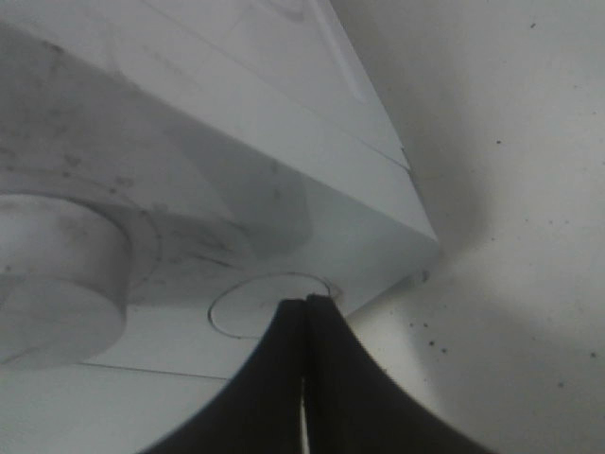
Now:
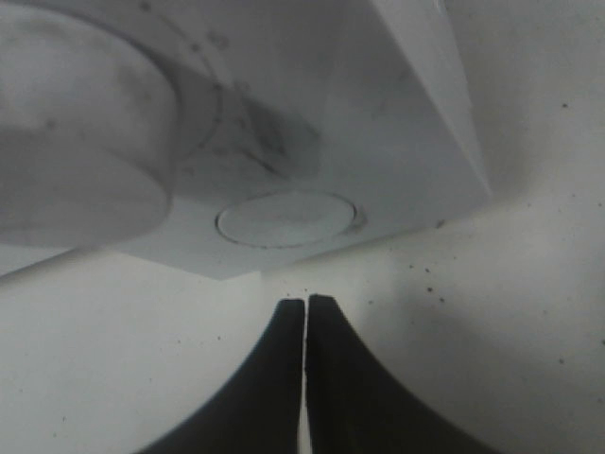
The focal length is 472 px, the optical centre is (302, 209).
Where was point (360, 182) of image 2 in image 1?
[306, 256]
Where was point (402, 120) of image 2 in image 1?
[303, 198]
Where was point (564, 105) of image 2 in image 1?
[498, 142]
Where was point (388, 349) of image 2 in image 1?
hidden
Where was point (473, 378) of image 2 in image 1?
[489, 421]
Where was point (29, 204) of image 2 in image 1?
[18, 332]
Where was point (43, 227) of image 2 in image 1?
[37, 350]
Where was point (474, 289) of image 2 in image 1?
[469, 332]
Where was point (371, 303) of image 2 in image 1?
[385, 370]
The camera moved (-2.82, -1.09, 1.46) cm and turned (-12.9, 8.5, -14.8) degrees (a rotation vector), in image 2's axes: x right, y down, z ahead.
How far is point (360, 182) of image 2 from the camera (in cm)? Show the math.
In image 1: (306, 256)
Lens distortion: small
Without the rotation = (306, 256) rotated by (12.9, -8.5, 14.8) degrees = (237, 140)
Shift in x = 237 − 360 = -123 px
Pixels from centre = 237 − 302 = -65 px
Depth = (focal length × move right − pixels from centre × move ahead) ÷ shift = (472 × (-2.82) − (-65) × 1.46) ÷ (-123) = (-1331.04 − (-94.9)) ÷ (-123) = -1236.14 ÷ (-123) = 10.0 cm
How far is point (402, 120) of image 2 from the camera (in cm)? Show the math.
In image 1: (303, 198)
Lens distortion: small
Without the rotation = (303, 198) rotated by (12.9, -8.5, 14.8) degrees = (249, 81)
Shift in x = 249 − 402 = -153 px
Pixels from centre = 249 − 302 = -53 px
Depth = (focal length × move right − pixels from centre × move ahead) ÷ shift = (472 × (-2.82) − (-53) × 1.46) ÷ (-153) = (-1331.04 − (-77.38)) ÷ (-153) = -1253.66 ÷ (-153) = 8.2 cm
